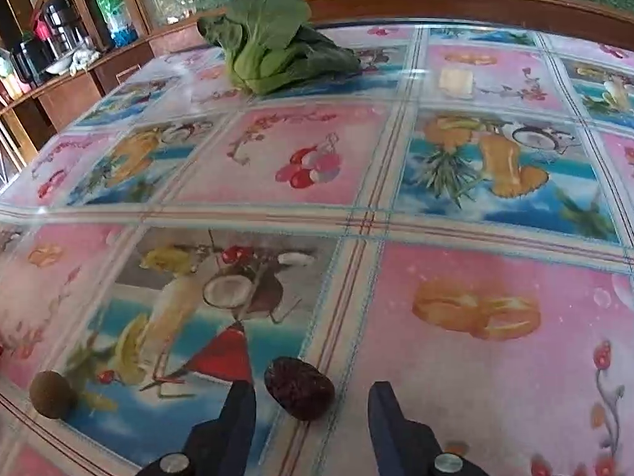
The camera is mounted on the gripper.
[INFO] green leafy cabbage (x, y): (x=279, y=43)
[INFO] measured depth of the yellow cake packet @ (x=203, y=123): not in frame
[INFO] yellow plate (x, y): no yellow plate in view
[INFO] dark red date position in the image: (x=298, y=387)
